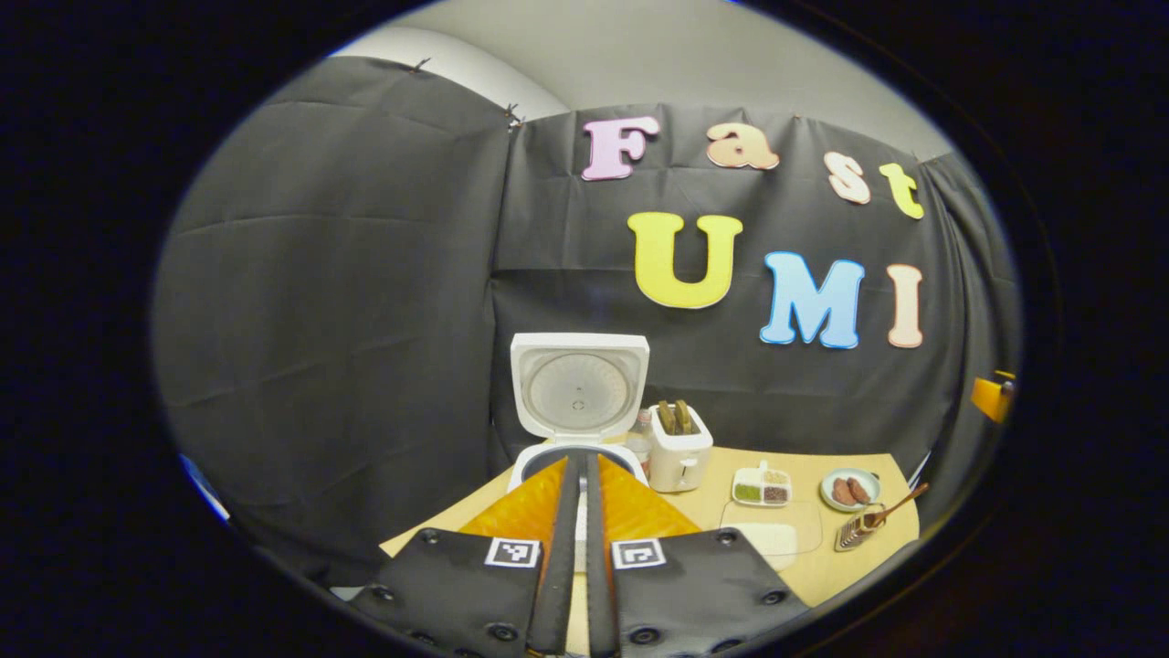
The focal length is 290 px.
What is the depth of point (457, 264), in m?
0.98
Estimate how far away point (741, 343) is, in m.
0.86
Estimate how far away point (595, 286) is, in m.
1.03
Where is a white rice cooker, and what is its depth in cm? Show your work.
Position in the image: (579, 393)
Edges: (517, 411), (636, 412)
Span in the image = √((636 − 517)² + (412 − 411)²) = 119 px
Actual span ≈ 25.9 cm
Distance = focal length × actual span / span in the image = 290 × 25.9 / 119 = 63.1 cm
